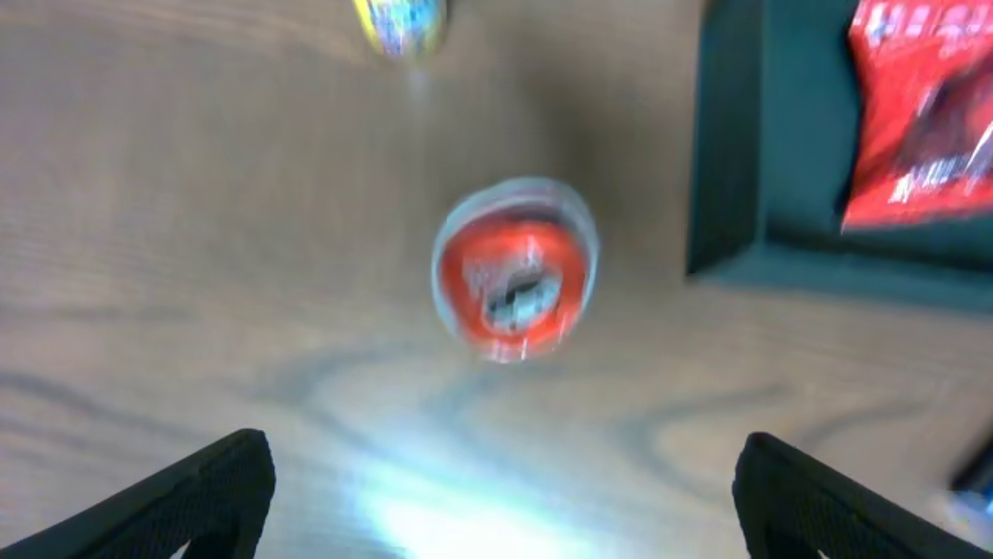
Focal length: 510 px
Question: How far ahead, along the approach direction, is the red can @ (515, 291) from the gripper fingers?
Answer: about 4.6 in

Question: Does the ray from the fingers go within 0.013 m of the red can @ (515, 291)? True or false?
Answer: false

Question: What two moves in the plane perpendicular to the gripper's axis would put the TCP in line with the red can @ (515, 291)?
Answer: right 0.3 in, down 1.0 in

